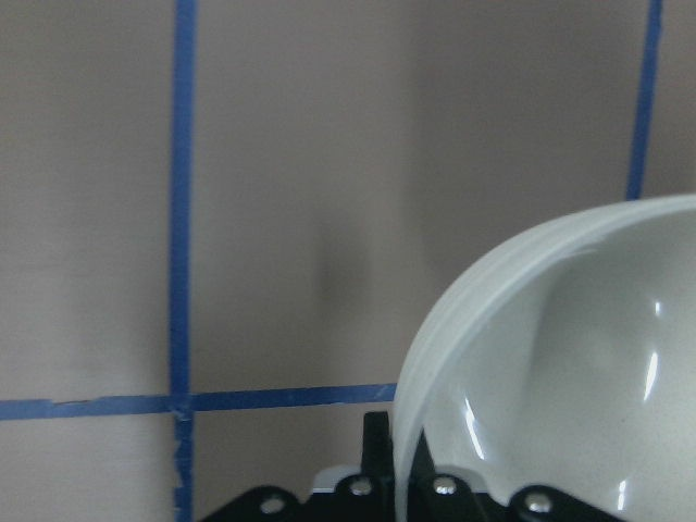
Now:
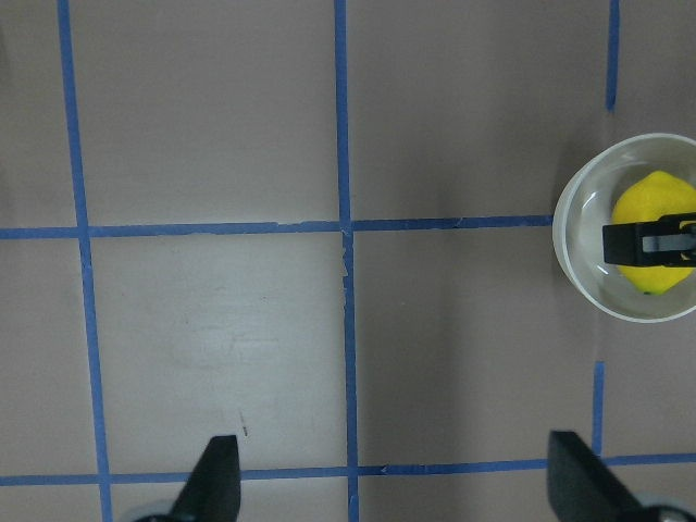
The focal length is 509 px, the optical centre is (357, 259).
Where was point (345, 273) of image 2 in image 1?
[181, 477]
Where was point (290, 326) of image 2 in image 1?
out of view
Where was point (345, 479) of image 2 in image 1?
out of view
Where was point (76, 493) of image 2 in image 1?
out of view
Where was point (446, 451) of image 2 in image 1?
out of view
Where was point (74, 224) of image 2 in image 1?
out of view
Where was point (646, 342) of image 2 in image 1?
out of view
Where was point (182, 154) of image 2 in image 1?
out of view
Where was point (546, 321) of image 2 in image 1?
out of view
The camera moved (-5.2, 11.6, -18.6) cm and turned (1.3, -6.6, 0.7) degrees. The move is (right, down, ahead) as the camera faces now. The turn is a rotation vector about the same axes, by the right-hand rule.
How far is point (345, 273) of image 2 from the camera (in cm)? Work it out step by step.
Same point in image 1: (181, 477)
Lens distortion: small
With the camera's turn undone = (181, 477) rotated by (-1.3, 6.6, -0.7) degrees = (246, 485)
Disparity in y = 485 - 273 = 212 px
Pixels from centre = 485 - 259 = 226 px
Depth = (focal length × move down - pixels from centre × move ahead) / disparity = (509 × 11.6 - 226 × (-18.6)) / 212 = (5904.4 - (-4203.6)) / 212 = 10108 / 212 = 47.7 cm
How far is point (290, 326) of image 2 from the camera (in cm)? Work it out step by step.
Same point in image 1: out of view, so can't triangulate
Depth ≈ 48.3 cm
